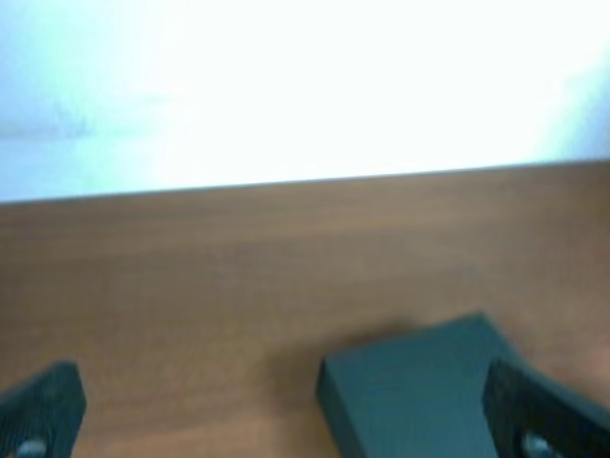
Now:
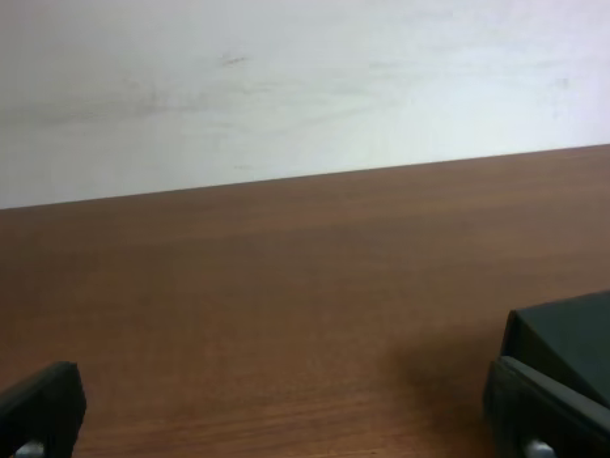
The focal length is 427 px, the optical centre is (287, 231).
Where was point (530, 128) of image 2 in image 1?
[390, 157]
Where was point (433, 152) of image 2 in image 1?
[318, 171]
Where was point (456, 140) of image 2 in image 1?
[335, 164]
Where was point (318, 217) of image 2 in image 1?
[223, 236]
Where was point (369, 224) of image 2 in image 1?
[261, 244]
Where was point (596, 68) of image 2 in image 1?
[439, 120]
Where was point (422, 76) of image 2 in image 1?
[310, 118]
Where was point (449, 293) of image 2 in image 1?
[306, 311]
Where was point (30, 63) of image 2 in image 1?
out of view
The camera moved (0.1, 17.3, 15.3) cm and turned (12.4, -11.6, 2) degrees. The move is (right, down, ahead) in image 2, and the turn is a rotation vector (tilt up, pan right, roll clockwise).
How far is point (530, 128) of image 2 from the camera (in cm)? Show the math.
In image 1: (390, 157)
Lens distortion: small
Without the rotation = (390, 157) rotated by (-12.4, 11.6, -2) degrees = (484, 243)
Shift in y = 243 - 128 = 115 px
Pixels from centre = 243 - 231 = 12 px
Depth = (focal length * move down - pixels from centre * move ahead) / shift = (427 * 17.3 - 12 * 15.3) / 115 = (7387.1 - 183.6) / 115 = 7203.5 / 115 = 62.6 cm
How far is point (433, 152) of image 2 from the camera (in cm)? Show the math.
In image 1: (318, 171)
Lens distortion: small
Without the rotation = (318, 171) rotated by (-12.4, 11.6, -2) degrees = (407, 261)
Shift in y = 261 - 152 = 109 px
Pixels from centre = 261 - 231 = 30 px
Depth = (focal length * move down - pixels from centre * move ahead) / shift = (427 * 17.3 - 30 * 15.3) / 109 = (7387.1 - 459) / 109 = 6928.1 / 109 = 63.6 cm
